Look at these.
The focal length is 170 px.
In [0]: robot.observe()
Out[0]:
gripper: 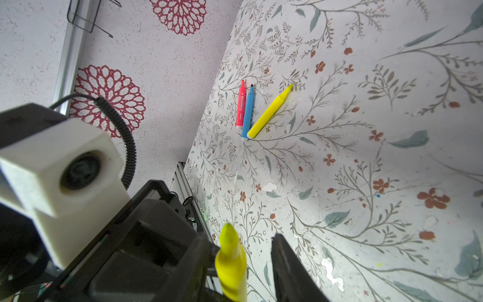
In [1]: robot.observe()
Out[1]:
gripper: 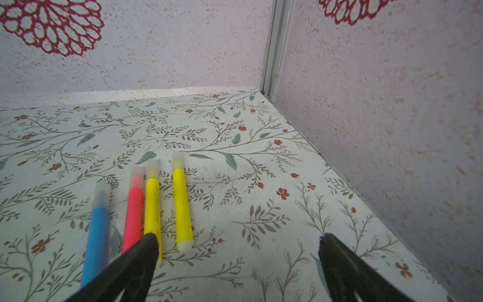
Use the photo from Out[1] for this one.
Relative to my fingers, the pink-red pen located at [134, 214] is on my left.
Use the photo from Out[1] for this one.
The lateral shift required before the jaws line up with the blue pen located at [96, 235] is 14 cm left.
